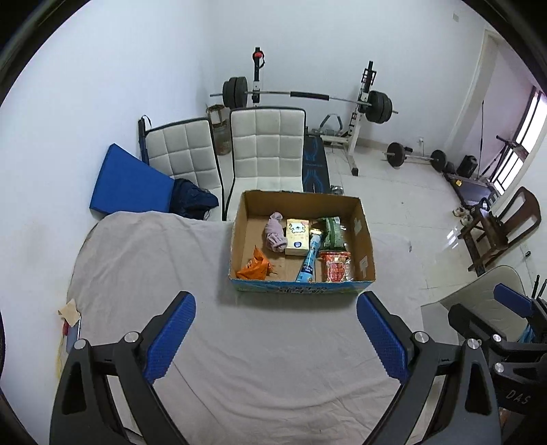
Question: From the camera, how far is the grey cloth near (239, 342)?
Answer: 442 mm.

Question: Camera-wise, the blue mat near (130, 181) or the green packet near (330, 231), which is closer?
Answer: Pretty sure it's the green packet.

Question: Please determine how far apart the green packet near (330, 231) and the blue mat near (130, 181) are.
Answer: They're about 827 mm apart.

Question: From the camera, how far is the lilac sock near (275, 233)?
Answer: Close to 561 mm.

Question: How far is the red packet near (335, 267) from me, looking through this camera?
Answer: It's about 526 mm away.

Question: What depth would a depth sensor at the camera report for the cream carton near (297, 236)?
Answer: It's 562 mm away.

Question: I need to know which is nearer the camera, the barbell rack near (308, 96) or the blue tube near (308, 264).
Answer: I'd say the blue tube.

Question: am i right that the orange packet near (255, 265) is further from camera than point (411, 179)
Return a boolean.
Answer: false

